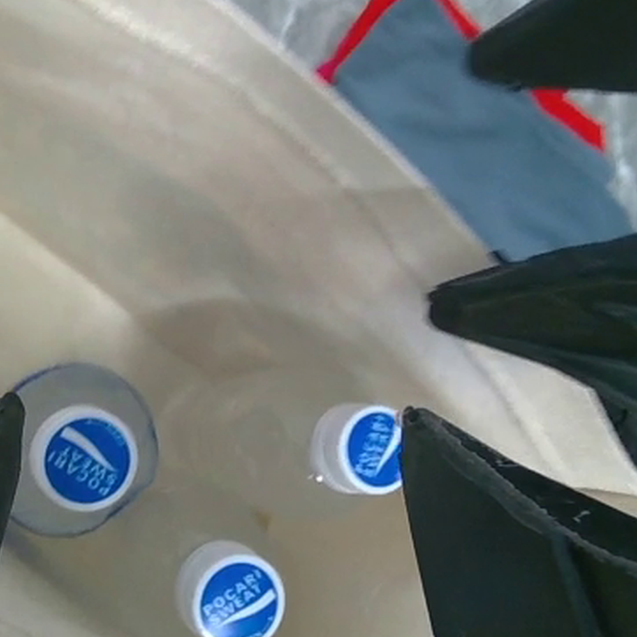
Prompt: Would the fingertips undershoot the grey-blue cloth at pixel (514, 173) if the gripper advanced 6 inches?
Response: Yes.

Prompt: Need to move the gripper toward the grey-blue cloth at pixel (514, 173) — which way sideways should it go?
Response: Right.

